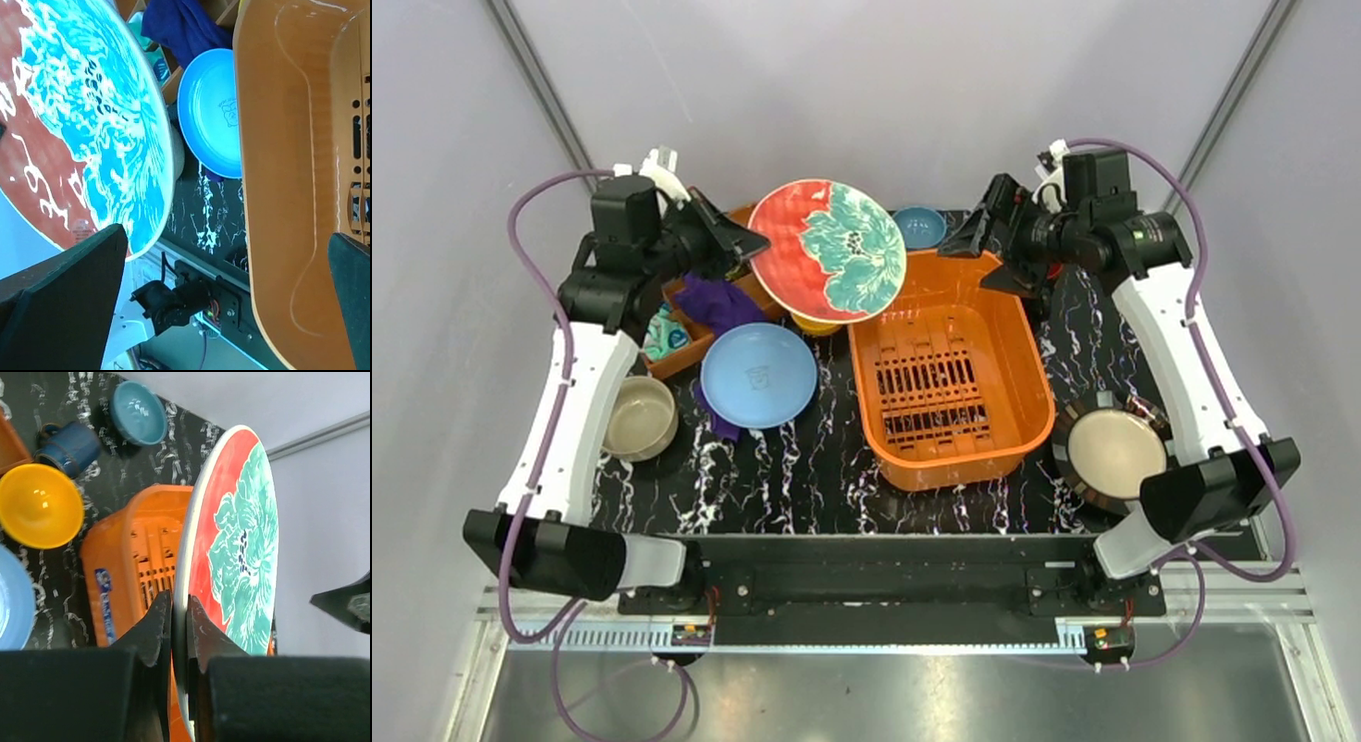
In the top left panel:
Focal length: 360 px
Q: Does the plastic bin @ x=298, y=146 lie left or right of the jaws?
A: Right
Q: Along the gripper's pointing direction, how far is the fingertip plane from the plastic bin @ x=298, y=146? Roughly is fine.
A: Approximately 21 cm
